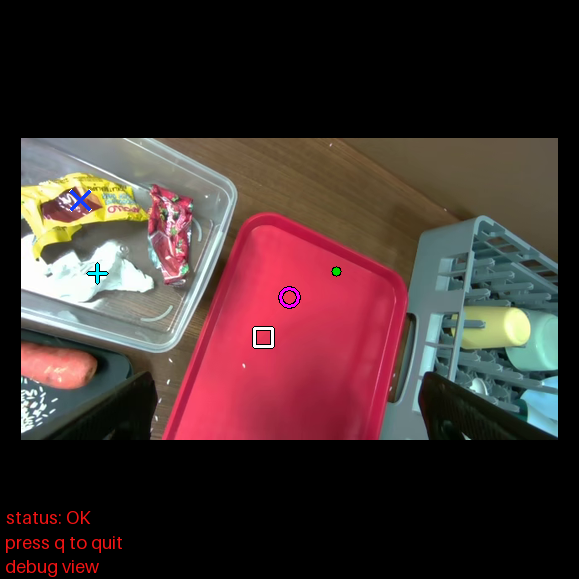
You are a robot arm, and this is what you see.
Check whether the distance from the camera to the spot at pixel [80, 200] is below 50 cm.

Yes.

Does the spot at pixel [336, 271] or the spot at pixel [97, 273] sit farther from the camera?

The spot at pixel [336, 271] is further.

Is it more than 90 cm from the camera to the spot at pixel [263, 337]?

No.

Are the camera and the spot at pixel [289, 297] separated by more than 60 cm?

No.

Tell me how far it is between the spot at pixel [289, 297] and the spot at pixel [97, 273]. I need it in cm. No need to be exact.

roughly 23 cm

